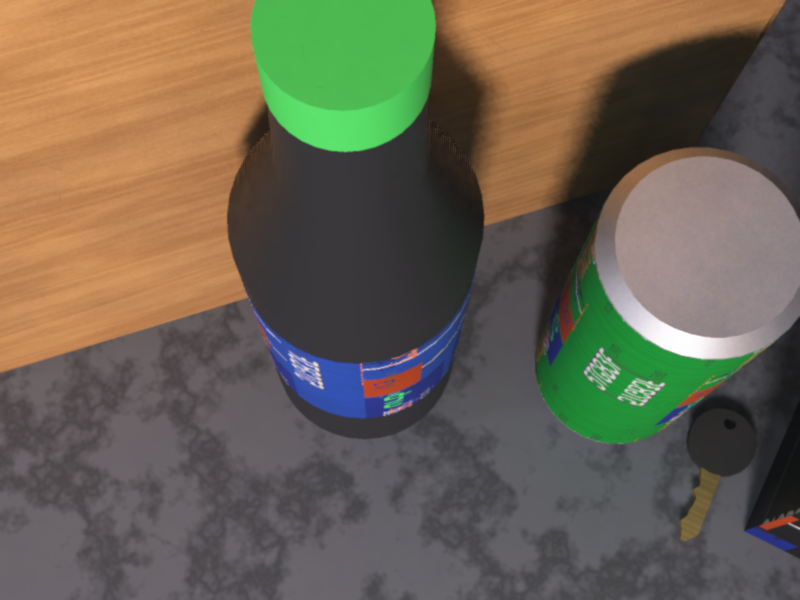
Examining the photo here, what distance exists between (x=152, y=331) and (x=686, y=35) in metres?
0.202

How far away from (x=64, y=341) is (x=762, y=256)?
0.750 feet

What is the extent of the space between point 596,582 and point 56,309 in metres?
0.191

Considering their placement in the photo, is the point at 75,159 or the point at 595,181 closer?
the point at 75,159

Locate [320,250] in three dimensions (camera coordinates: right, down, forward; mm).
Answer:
(-16, -10, 259)

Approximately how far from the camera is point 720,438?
41.6 centimetres

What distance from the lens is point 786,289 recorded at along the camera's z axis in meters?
0.294

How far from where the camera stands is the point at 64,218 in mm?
318

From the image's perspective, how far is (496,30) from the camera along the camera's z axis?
0.294m

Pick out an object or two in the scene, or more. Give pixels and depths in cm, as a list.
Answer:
- bottle (355, 214): 24.5 cm

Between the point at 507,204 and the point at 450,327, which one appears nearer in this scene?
the point at 450,327

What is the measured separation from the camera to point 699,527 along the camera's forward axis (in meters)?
0.408

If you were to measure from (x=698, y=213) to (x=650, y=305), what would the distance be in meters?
0.026

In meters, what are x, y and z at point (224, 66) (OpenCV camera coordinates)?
(-0.037, -0.050, 0.269)

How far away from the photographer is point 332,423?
15.67 inches

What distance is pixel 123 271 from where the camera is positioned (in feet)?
1.206

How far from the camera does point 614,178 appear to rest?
0.434 m
